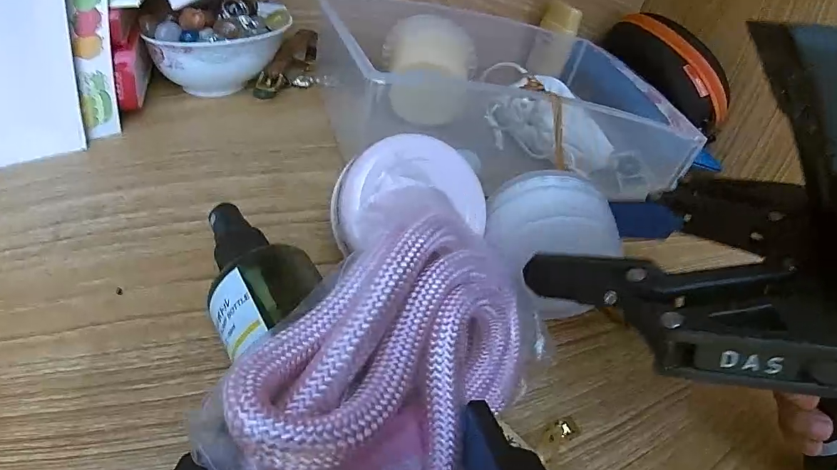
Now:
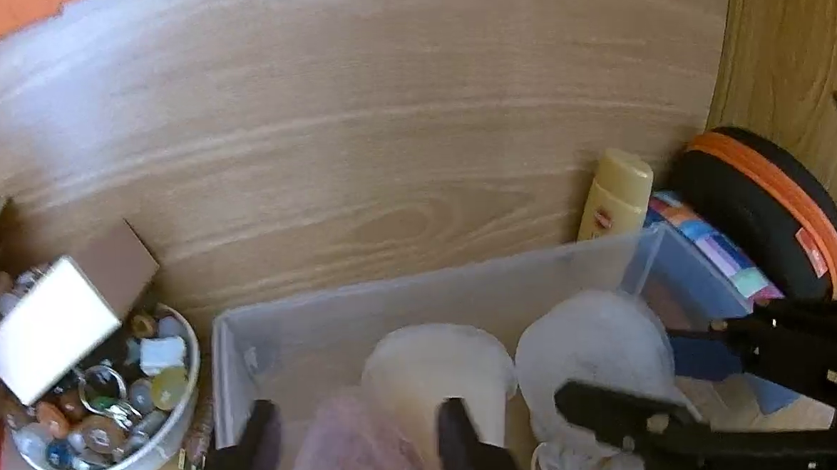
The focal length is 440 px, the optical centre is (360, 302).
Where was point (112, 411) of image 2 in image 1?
[240, 18]
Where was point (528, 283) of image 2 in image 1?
[494, 37]
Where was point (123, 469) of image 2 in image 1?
[238, 49]
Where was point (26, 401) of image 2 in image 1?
[175, 6]
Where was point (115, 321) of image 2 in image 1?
out of view
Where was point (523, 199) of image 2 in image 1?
[495, 16]
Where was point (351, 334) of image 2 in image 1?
[387, 28]
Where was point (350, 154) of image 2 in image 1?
out of view
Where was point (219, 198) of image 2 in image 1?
out of view
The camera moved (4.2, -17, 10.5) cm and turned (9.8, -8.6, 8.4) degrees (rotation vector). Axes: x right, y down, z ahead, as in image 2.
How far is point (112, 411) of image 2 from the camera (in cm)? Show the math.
Match in image 1: (240, 18)
Lens distortion: too large to triangulate
Depth by eye ≈ 15.9 cm
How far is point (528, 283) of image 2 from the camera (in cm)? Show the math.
Match in image 1: (494, 37)
Lens distortion: too large to triangulate
Depth by eye ≈ 20.9 cm
